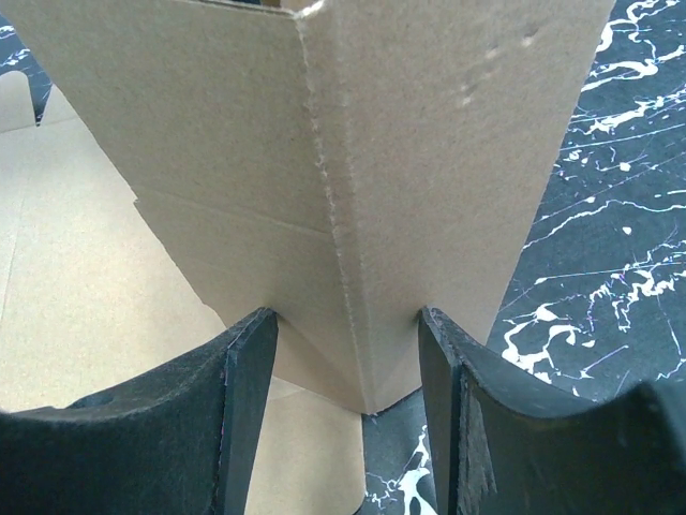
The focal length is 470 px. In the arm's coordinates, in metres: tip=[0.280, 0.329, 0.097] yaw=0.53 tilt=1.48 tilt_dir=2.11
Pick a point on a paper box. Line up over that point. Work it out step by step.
Paper box: pixel (328, 134)
Spot straight below the gripper: (363, 400)
Error right in the image ≈ 0.006 m, ignoring height (the point only appears left of the landing spot because of the viewpoint)
Error up in the image ≈ -0.012 m, ignoring height (the point only appears above the landing spot because of the viewpoint)
Image right, in the arm's axes = (cos(yaw), sin(yaw)) = (cos(0.53), sin(0.53)) = (0.863, 0.506)
Image up, in the arm's axes = (-sin(yaw), cos(yaw)) = (-0.506, 0.863)
Move = error right × image right + error up × image up = 0.006 × (0.863, 0.506) + (-0.012) × (-0.506, 0.863) = (0.011, -0.007) m
Goal = tip + move = (0.280, 0.329) + (0.011, -0.007) = (0.291, 0.322) m
Length of the move = √(0.011² + (-0.007)²) = 0.013 m
Lined up before the move (within 0.02 m)? 0.013 < 0.02, so yes
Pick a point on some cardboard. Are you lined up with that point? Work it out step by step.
Cardboard: pixel (56, 303)
Spot straight below the gripper: (363, 400)
Error right in the image ≈ -0.171 m
Error up in the image ≈ 0.058 m
Image right, in the arm's axes = (cos(yaw), sin(yaw)) = (cos(0.53), sin(0.53)) = (0.863, 0.506)
Image up, in the arm's axes = (-sin(yaw), cos(yaw)) = (-0.506, 0.863)
Move = error right × image right + error up × image up = -0.171 × (0.863, 0.506) + 0.058 × (-0.506, 0.863) = (-0.177, -0.036) m
Goal = tip + move = (0.280, 0.329) + (-0.177, -0.036) = (0.103, 0.293) m
Length of the move = √((-0.177)² + (-0.036)²) = 0.181 m
Lined up (within 0.02 m)? 0.181 ≥ 0.02, so no
